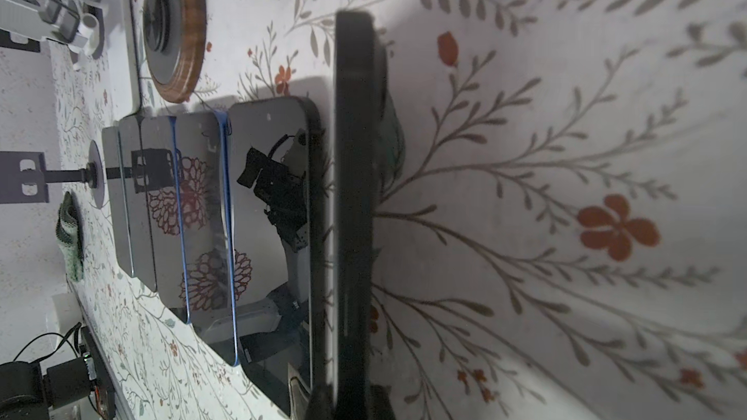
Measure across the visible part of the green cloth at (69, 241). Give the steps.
Actual size ≈ 13.5 cm
Edges: (62, 200), (76, 280)
Apparent size = √((76 − 62)² + (280 − 200)²) = 81 px
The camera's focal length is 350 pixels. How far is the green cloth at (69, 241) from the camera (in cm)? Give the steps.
Depth = focal length × actual size ÷ apparent size = 350 × 13.5 ÷ 81 = 58.3 cm
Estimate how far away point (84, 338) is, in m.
0.623
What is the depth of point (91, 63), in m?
0.428
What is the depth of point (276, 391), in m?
0.181
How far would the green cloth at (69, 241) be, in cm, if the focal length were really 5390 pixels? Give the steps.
Depth = focal length × actual size ÷ apparent size = 5390 × 13.5 ÷ 81 = 898.3 cm
